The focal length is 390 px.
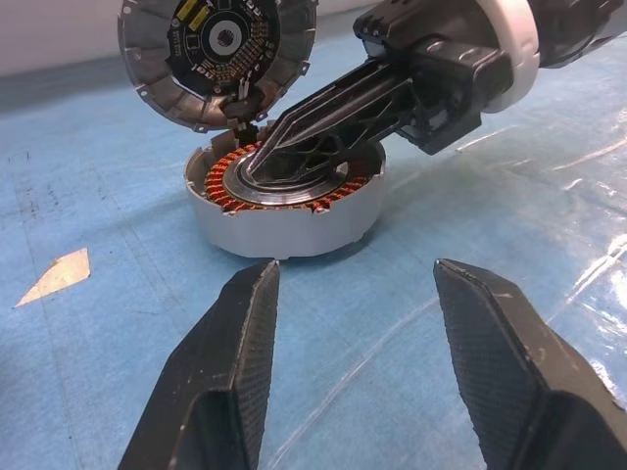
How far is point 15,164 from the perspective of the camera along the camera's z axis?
0.275 metres

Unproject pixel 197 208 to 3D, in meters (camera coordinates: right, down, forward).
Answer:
(-0.051, -0.013, 0.167)

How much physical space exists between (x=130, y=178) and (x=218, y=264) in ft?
0.378

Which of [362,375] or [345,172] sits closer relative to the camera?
[362,375]

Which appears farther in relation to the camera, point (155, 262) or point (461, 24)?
point (155, 262)

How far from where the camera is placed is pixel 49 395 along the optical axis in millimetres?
127

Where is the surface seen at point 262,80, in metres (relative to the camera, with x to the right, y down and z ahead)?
(-0.027, -0.081, 0.197)

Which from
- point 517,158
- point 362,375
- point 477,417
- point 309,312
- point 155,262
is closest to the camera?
point 477,417

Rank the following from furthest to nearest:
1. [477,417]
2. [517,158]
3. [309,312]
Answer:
[517,158]
[309,312]
[477,417]

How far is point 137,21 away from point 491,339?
166 mm

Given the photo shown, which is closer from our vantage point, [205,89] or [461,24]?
[461,24]

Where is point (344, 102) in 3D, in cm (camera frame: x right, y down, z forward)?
(1.2, -5.5, 15.6)

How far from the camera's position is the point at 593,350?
135 mm

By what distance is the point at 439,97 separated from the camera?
0.155 metres

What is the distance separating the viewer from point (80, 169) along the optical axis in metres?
0.262

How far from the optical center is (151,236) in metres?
0.198

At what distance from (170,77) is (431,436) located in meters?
0.176

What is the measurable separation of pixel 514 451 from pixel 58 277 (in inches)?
7.49

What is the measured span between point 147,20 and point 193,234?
9.7 cm

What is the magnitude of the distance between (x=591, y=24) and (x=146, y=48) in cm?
17.5

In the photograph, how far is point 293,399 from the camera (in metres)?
0.123

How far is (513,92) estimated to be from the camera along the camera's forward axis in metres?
0.157

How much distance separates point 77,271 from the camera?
17.8cm
